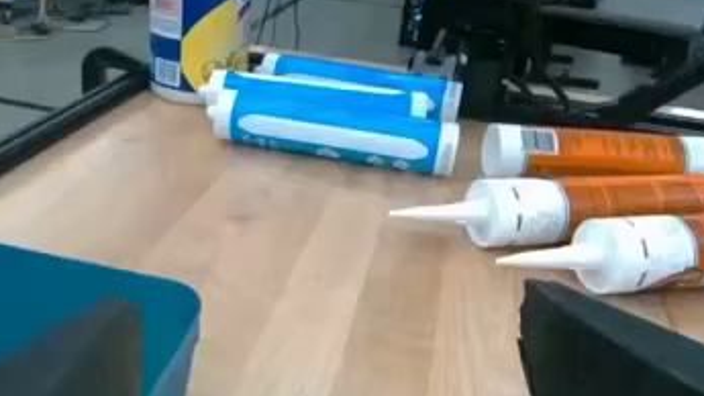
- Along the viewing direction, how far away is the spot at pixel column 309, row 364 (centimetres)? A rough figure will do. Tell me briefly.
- 36 centimetres from the camera.
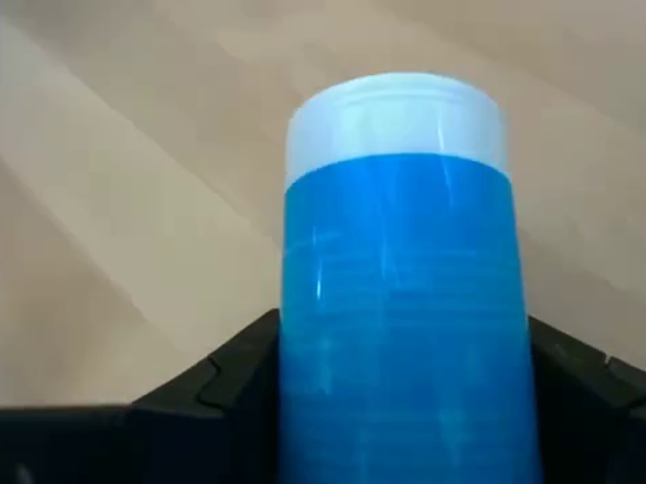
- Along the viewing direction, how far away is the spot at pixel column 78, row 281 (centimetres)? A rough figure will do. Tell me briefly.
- 15 centimetres from the camera.
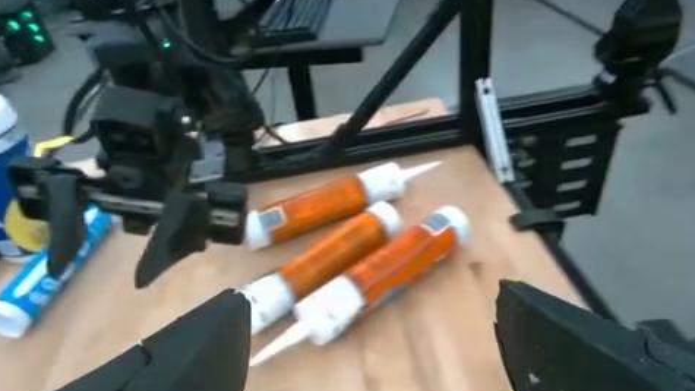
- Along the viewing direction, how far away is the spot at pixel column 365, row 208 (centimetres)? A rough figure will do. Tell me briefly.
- 62 centimetres from the camera.
